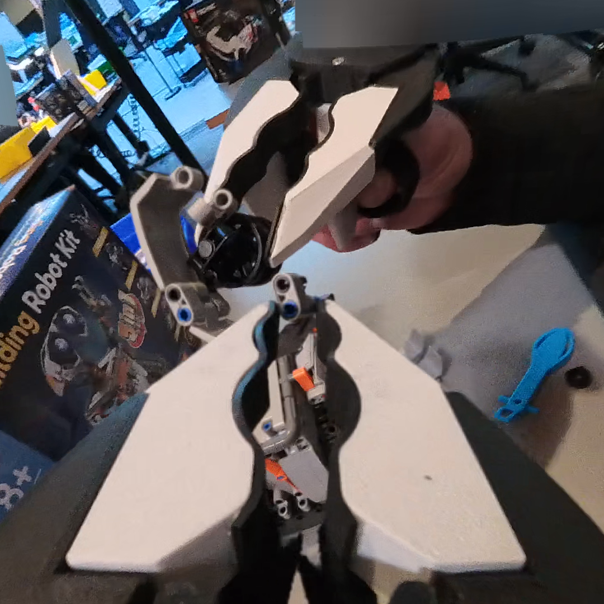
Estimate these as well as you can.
The nearer to the camera, of the surface at column 543, row 306 and the surface at column 264, row 253, is the surface at column 264, row 253.
Comparing the surface at column 564, row 75 with the surface at column 45, row 20, the object at greater depth is the surface at column 45, row 20.
The image puts the surface at column 66, row 83 at a depth of 292.2cm.
